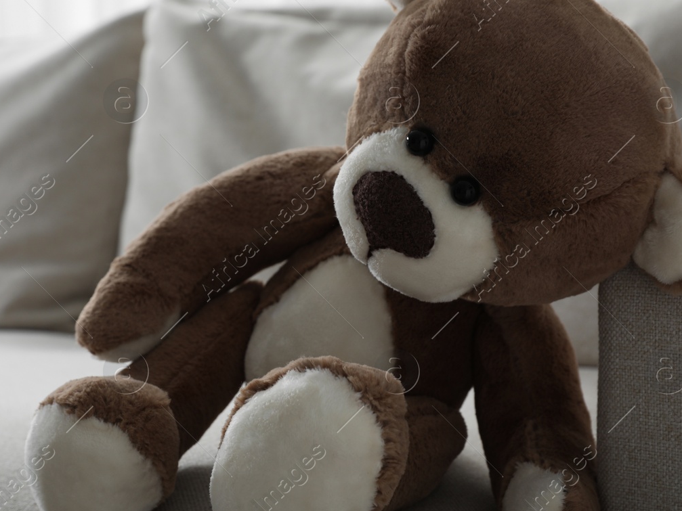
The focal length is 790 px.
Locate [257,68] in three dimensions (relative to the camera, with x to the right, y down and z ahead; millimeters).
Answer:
(-123, -277, 1153)

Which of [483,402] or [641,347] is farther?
[483,402]

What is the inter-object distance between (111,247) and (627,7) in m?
0.80

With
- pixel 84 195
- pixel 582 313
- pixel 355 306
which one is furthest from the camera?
pixel 84 195

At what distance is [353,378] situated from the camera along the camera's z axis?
48cm

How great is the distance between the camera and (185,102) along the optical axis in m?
1.16

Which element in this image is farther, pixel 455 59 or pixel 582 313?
pixel 582 313

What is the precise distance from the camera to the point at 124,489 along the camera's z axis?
526mm

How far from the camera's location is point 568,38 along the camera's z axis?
1.70 feet

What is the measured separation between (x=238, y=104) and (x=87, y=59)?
302mm

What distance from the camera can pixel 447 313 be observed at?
64 centimetres

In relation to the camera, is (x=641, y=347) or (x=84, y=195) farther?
(x=84, y=195)

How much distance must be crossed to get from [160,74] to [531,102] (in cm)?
81

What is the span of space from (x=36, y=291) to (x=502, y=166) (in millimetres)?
884

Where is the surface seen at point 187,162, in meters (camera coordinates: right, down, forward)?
(-0.22, -0.14, 1.13)

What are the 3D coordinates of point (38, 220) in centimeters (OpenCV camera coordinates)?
(-47, -5, 119)

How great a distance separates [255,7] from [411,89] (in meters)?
0.77

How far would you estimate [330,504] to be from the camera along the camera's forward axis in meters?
0.46

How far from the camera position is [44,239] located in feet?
3.90

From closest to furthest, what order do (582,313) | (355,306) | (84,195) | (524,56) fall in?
(524,56)
(355,306)
(582,313)
(84,195)

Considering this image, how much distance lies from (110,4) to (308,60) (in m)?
1.13

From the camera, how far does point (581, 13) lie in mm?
540

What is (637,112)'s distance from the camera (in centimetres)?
53
